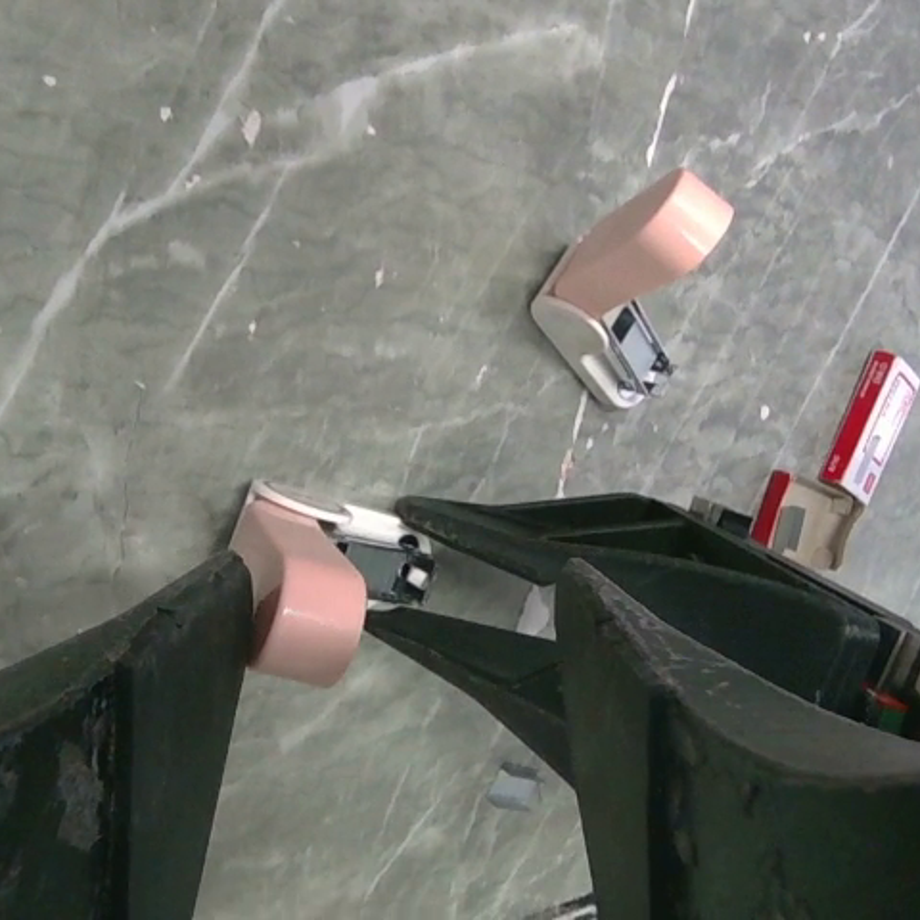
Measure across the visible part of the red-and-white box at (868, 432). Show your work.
True span ≈ 6.9 cm
Edges: (845, 490), (899, 357)
Span in pixels = sqrt((899 - 845)^2 + (490 - 357)^2) = 144 px
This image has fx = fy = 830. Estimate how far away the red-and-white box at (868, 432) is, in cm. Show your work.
Depth = focal length * true span / span in pixels = 830 * 6.9 / 144 = 39.8 cm
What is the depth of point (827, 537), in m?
0.410
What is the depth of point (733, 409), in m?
0.338
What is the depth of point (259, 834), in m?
0.239
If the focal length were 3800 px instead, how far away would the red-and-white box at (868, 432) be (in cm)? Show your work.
Depth = focal length * true span / span in pixels = 3800 * 6.9 / 144 = 182.1 cm
